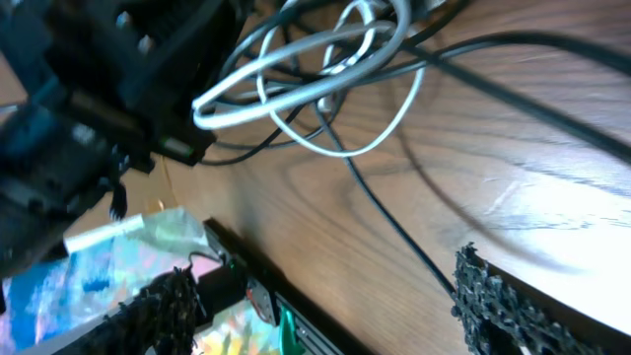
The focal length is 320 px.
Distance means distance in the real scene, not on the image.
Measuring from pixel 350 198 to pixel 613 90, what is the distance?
172 mm

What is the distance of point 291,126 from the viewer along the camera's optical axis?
29.8 centimetres

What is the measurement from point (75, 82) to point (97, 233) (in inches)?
35.87

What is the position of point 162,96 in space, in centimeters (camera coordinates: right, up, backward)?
(-6.8, 3.6, -14.4)

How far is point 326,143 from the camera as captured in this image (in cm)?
26.2

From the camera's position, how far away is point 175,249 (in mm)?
1006

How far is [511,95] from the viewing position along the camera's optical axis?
0.461 feet

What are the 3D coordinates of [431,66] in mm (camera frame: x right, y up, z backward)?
(62, 57, -167)

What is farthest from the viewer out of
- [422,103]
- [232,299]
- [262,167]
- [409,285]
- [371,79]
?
[232,299]

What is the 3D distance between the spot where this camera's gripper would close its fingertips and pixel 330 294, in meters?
0.261

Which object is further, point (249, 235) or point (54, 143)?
point (249, 235)

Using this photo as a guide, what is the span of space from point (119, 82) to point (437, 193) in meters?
0.173

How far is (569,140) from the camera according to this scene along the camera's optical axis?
5.06 inches

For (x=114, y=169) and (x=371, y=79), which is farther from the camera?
(x=371, y=79)

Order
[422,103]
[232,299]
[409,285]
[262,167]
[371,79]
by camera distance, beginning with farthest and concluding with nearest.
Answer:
[232,299] > [262,167] > [409,285] > [371,79] > [422,103]

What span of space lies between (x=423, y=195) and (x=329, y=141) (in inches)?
3.54

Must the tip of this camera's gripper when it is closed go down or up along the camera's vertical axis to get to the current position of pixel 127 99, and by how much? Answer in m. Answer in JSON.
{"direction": "up", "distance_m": 0.068}

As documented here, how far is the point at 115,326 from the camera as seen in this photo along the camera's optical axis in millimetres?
63

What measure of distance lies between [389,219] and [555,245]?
0.331 ft

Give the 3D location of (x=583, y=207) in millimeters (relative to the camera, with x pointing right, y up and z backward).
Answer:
(112, -13, -132)

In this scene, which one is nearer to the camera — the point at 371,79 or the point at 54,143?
the point at 54,143

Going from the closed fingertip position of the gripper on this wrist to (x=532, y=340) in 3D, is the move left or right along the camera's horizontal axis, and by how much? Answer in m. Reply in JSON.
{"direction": "right", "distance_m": 0.041}

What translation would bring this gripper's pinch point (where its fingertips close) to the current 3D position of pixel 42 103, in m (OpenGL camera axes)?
(-0.098, 0.061, -0.021)

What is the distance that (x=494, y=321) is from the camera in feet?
0.222

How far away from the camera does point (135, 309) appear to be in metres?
0.070

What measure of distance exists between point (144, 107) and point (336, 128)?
0.459ft

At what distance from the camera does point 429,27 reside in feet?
0.530
